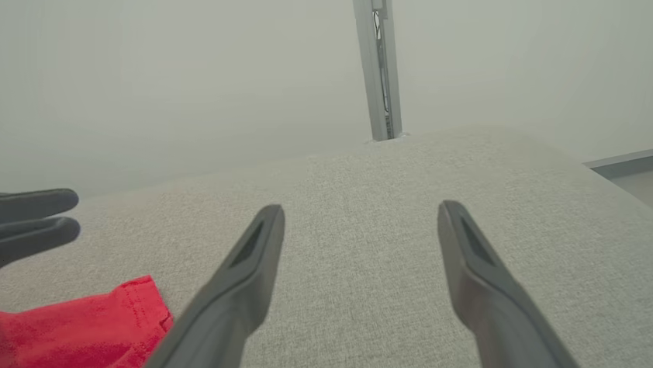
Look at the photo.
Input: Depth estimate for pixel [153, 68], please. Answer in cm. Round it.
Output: 71
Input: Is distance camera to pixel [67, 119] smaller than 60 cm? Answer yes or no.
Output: no
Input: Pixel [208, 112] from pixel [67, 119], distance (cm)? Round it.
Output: 25
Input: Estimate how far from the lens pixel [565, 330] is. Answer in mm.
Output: 210
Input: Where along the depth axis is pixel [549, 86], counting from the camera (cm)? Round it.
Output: 78
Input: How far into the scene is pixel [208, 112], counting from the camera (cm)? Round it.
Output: 75
